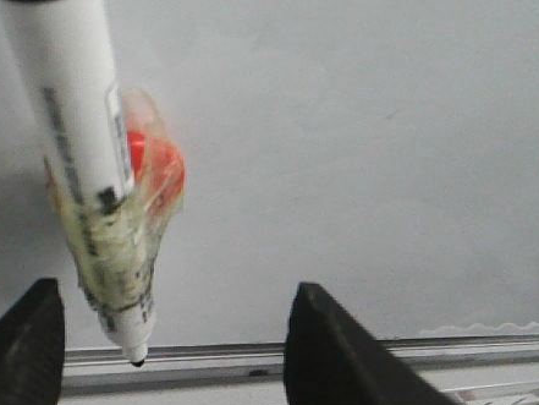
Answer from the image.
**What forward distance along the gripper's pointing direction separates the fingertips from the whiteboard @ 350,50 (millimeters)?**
~39 millimeters

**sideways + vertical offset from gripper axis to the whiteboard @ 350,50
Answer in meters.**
right by 0.039 meters, up by 0.045 meters

